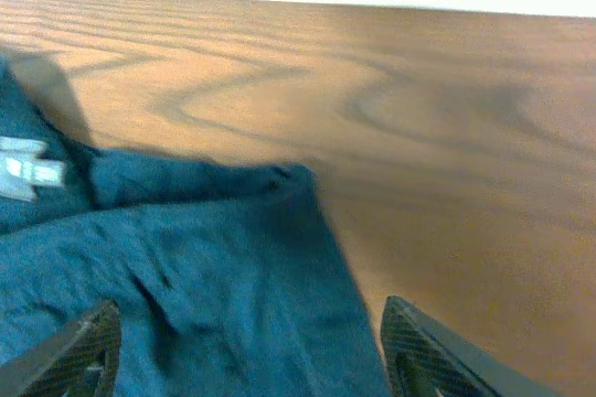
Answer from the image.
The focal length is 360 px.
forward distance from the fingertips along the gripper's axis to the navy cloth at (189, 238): 113 mm
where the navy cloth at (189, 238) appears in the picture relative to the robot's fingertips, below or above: above
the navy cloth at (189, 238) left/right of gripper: left
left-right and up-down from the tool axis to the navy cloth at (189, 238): 36 mm to the left; 41 mm down
